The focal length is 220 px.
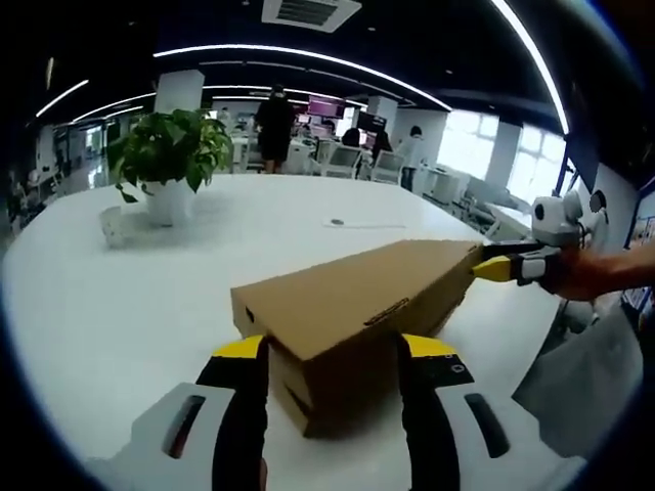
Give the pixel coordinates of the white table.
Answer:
(114,307)

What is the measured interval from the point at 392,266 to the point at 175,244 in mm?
452

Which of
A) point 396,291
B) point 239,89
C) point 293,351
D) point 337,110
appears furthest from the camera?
point 239,89

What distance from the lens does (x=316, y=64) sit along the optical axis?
3.97 meters

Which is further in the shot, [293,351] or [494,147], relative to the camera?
[494,147]

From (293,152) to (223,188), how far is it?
2.49 meters

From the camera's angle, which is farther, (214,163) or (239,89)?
(239,89)

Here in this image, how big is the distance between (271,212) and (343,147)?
7.118ft

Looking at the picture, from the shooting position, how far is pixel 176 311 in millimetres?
251

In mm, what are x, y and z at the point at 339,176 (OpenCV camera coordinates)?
(48, -893, 2795)

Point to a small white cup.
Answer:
(111, 224)

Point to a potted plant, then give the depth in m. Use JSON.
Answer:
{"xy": [168, 153], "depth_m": 0.329}

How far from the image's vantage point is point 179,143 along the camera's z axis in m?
0.34

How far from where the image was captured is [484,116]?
3859 millimetres

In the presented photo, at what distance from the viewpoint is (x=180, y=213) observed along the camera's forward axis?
0.45m

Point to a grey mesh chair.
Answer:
(584,378)

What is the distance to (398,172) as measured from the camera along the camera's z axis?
312.4 cm

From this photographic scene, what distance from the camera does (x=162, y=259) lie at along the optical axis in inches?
13.25

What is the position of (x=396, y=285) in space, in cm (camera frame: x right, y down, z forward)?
(4.4, 3.1, 15.0)

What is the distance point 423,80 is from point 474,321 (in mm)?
5824

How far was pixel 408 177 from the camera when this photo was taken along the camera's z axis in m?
3.63
